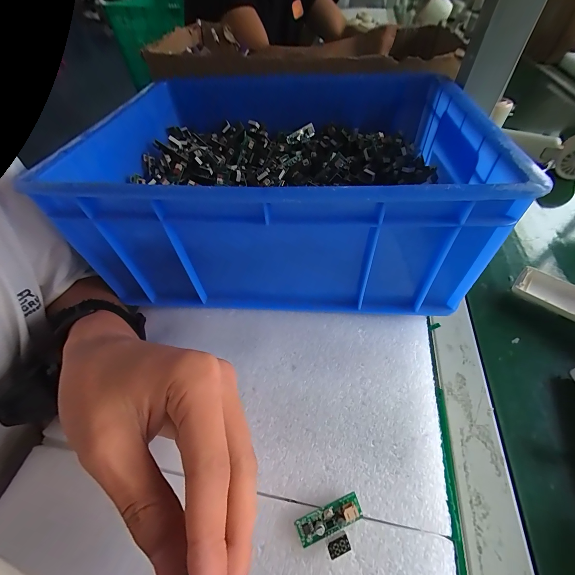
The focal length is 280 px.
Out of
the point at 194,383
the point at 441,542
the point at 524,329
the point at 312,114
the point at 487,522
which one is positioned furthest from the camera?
the point at 312,114

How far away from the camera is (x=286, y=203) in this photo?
173mm

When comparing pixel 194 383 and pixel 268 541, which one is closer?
pixel 194 383

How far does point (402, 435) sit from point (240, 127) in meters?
0.378

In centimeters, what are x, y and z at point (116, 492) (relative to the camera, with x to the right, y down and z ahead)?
(-6.9, 8.4, 11.3)

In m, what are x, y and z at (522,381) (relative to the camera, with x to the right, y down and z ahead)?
(0.217, 0.087, 0.243)

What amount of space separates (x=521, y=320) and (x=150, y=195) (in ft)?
1.222

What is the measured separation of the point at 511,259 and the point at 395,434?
297 millimetres

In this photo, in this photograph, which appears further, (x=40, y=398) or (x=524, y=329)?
(x=524, y=329)

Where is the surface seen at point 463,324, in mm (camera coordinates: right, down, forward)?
(179, 38, 272)

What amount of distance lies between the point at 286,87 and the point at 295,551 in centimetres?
43.4

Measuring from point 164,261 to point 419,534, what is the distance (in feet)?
0.860

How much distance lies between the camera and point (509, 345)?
0.265 m

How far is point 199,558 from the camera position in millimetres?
93

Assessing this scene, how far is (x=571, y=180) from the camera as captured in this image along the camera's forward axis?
454 mm

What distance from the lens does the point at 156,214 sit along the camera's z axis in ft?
0.623

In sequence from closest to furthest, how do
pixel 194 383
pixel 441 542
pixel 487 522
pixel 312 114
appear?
pixel 194 383
pixel 441 542
pixel 487 522
pixel 312 114

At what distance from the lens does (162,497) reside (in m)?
0.115

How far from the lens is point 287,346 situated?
0.238m

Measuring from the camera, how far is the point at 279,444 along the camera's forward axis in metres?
0.187

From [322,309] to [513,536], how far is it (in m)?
0.203

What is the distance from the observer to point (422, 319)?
24.5 centimetres

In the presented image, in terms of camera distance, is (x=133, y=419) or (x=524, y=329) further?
(x=524, y=329)
